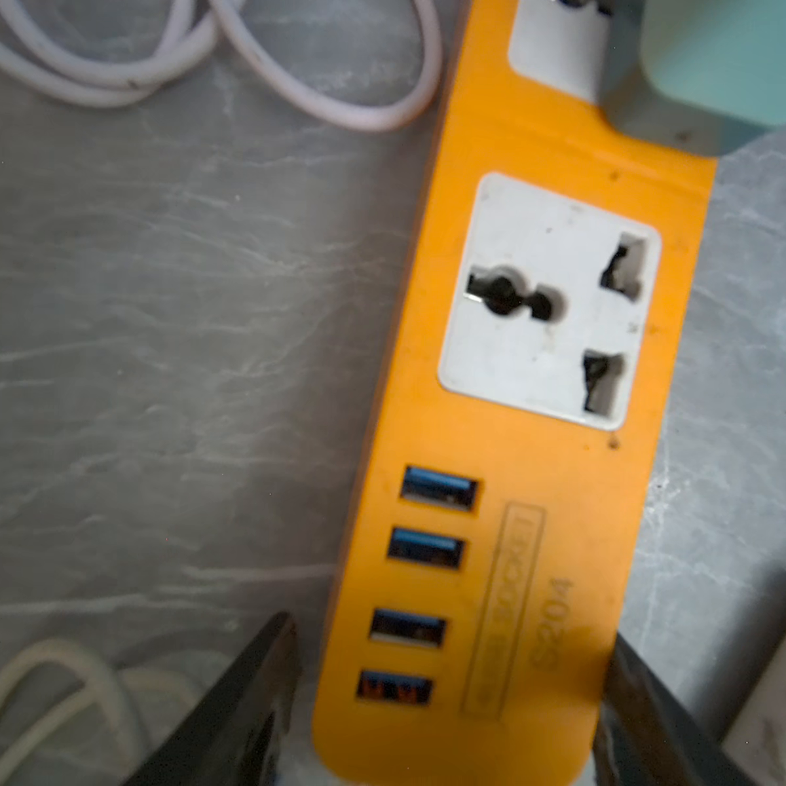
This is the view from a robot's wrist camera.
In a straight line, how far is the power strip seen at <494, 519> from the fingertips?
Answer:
Something like 3.9 centimeters.
